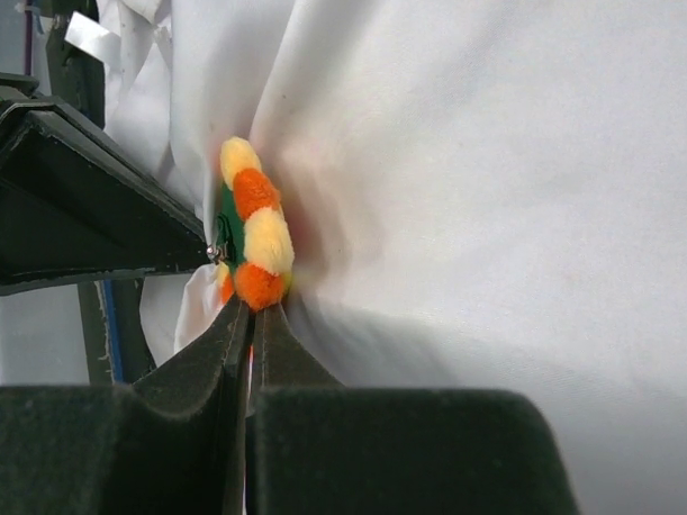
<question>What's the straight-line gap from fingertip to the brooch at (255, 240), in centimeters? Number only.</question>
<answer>2.5</answer>
